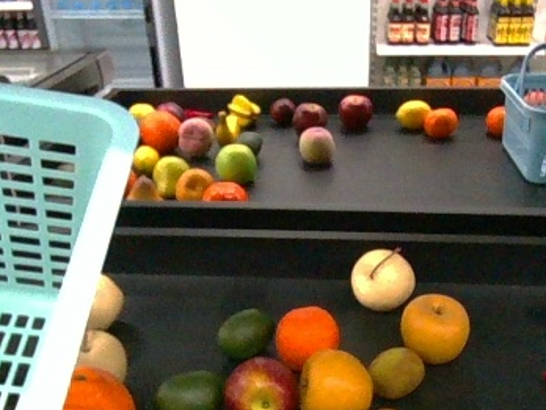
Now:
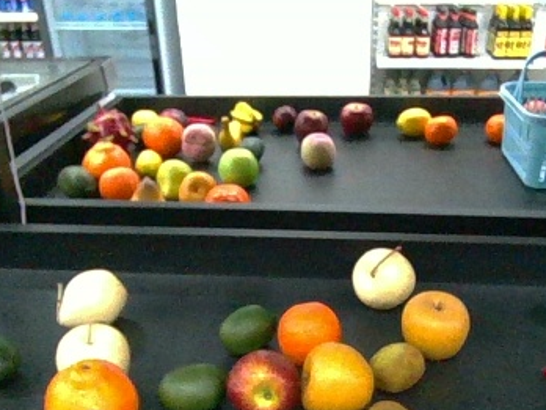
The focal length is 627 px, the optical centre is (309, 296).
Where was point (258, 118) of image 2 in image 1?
[255, 111]
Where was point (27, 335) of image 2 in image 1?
hidden
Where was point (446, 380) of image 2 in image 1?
[445, 386]
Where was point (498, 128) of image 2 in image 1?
[498, 120]
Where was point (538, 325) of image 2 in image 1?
[539, 327]
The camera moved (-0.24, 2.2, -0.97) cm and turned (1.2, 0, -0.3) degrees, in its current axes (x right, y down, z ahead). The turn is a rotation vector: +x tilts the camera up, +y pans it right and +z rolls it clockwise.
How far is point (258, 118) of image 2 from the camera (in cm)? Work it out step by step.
Match in image 1: (255, 111)
Lens distortion: small
With the camera's turn undone = (255, 111) rotated by (-1.2, 0, 0.3) degrees = (256, 125)
Disparity in y = 125 - 118 = 7 px, too small to triangulate
Depth by eye ≈ 186.8 cm
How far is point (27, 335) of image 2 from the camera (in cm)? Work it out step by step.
Match in image 1: hidden, so can't triangulate
Depth by eye ≈ 87.8 cm
